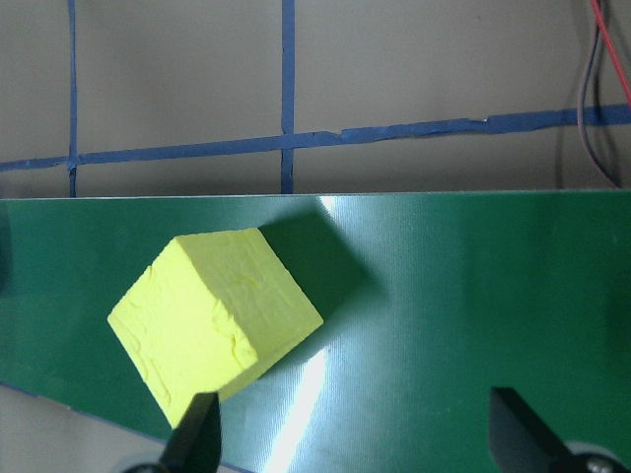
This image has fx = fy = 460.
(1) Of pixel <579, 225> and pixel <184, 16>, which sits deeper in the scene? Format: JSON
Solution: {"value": "pixel <184, 16>"}
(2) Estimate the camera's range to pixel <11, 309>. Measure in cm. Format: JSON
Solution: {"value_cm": 37}
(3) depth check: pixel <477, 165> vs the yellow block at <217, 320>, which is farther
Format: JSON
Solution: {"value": "pixel <477, 165>"}
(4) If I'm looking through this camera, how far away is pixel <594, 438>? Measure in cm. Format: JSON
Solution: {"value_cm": 17}
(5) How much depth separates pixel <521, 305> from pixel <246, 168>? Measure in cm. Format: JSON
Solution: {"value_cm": 15}
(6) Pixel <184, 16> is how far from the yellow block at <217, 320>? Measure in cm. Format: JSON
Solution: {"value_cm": 28}
